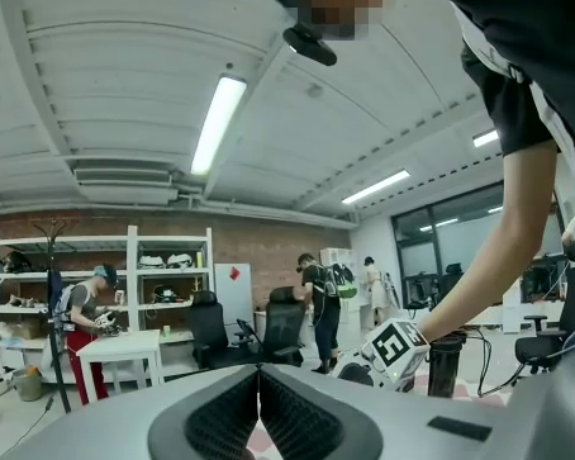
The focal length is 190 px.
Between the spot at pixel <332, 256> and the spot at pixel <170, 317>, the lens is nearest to the spot at pixel <170, 317>.
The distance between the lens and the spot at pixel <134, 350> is 0.93 m.
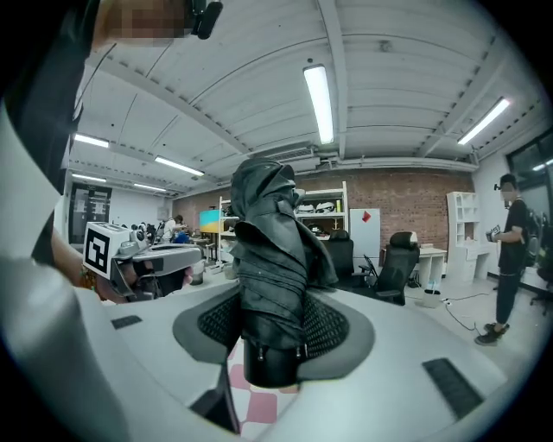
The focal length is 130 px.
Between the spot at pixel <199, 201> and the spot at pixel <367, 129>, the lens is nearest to the spot at pixel <367, 129>.
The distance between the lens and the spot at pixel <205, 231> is 4.05 m.
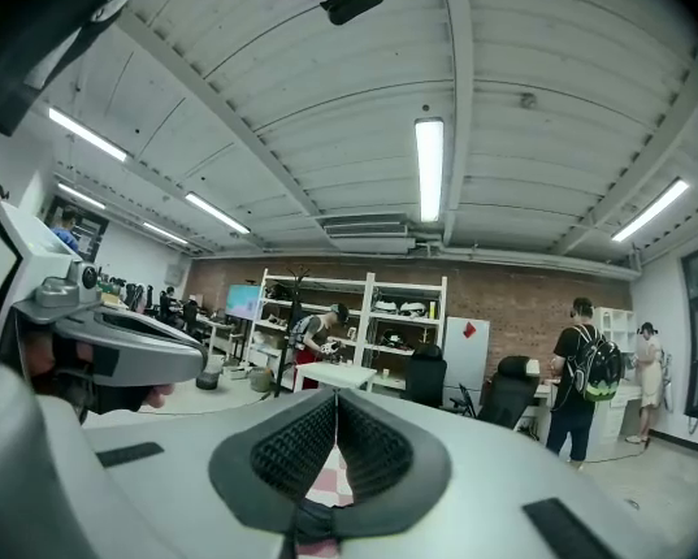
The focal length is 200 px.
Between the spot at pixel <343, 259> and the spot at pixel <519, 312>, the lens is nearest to the spot at pixel <519, 312>.
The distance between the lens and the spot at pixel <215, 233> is 4.42 m.
